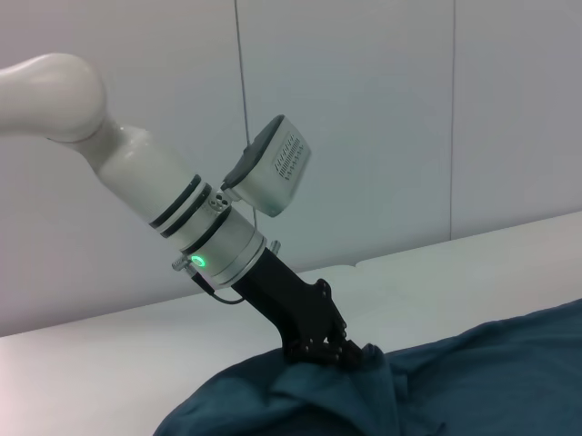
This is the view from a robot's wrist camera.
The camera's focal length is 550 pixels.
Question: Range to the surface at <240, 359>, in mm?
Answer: About 669 millimetres.

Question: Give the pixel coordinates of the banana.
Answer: The camera can't see the banana from here.

